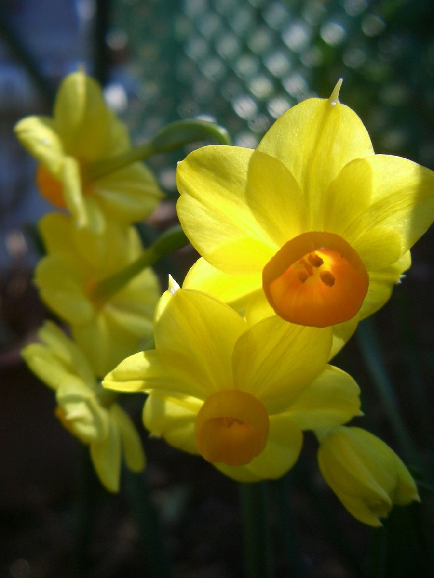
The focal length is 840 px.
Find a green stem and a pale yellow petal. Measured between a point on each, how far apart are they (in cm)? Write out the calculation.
Green stem: pixel (161, 145), depth ≈ 15.4 cm
Pale yellow petal: pixel (317, 148), depth ≈ 11.0 cm
Gap across the image ≈ 2.5 cm
Depth gap = 15.4 - 11.0 = 4.4 cm
Distance = sqrt(gap across the image^2 + depth gap^2) = sqrt(2.5^2 + 4.4^2) = 5.1 cm
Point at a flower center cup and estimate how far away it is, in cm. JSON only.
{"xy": [315, 280], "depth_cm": 11.4}
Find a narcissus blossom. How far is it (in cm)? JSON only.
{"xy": [235, 385], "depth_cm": 11.6}
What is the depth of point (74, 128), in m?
0.16
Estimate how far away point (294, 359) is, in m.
0.11
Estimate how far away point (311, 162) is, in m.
0.11
